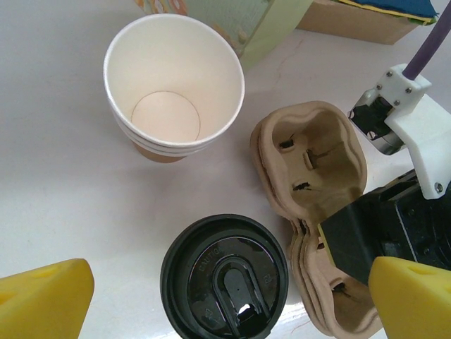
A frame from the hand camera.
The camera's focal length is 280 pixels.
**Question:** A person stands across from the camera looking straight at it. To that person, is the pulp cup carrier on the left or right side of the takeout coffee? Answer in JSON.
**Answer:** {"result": "left"}

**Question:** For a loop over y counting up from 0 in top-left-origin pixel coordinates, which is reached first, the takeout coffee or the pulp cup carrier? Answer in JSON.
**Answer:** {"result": "the pulp cup carrier"}

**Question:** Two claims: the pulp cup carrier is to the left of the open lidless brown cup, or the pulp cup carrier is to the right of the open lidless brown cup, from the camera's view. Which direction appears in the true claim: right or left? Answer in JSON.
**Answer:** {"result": "right"}

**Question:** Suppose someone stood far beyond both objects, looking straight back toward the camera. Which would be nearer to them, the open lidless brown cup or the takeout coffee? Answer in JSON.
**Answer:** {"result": "the open lidless brown cup"}

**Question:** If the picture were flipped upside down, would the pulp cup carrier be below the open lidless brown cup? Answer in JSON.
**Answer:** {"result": "no"}

